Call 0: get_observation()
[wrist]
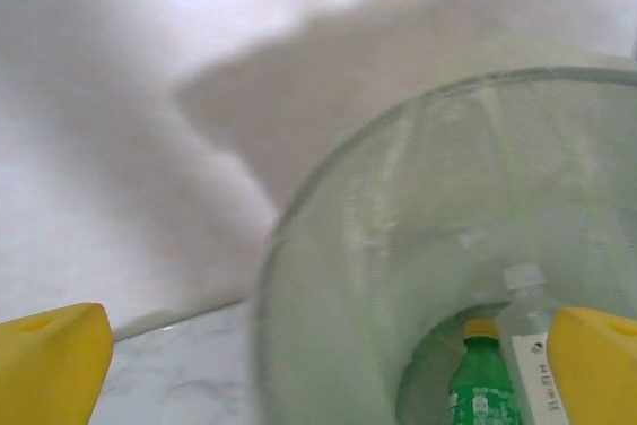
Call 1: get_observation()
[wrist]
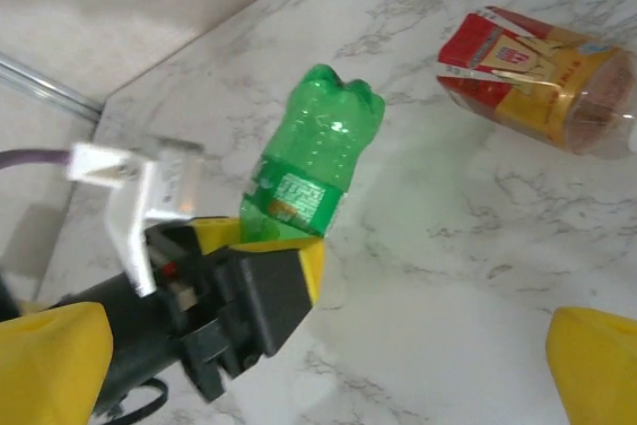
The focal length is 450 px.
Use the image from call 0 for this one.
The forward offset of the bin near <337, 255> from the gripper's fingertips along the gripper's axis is 5.6 in.
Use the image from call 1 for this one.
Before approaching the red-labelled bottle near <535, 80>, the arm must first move 4.1 in to the right and 0.5 in up.
